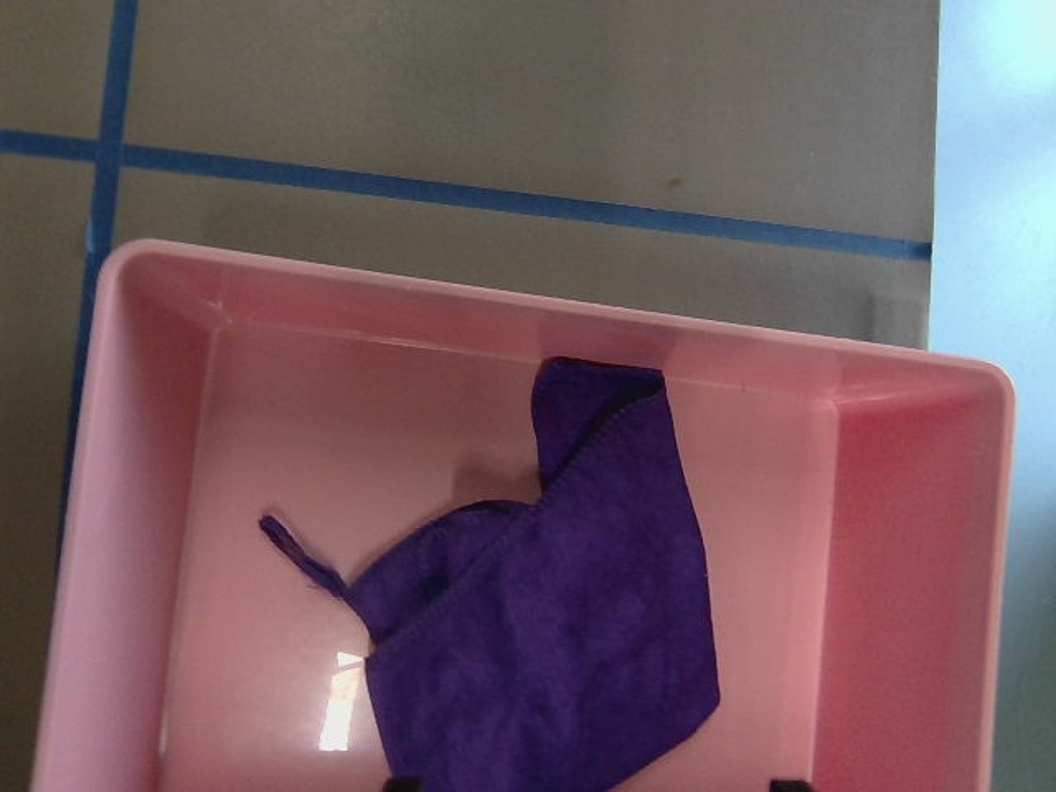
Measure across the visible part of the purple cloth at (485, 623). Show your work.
True size ≈ 16.6 cm
Endpoints: (368, 686), (693, 513)
Size in pixels = √((693 − 368)² + (686 − 513)²) = 368 px
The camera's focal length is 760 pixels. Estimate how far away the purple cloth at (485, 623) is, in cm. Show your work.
Distance from the camera = focal length × true size ÷ size in pixels = 760 × 16.6 ÷ 368 = 34.3 cm
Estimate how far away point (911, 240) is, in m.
0.397
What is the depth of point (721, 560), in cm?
37.0
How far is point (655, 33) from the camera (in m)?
0.379
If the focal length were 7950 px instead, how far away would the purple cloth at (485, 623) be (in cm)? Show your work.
Distance from the camera = focal length × true size ÷ size in pixels = 7950 × 16.6 ÷ 368 = 358.6 cm
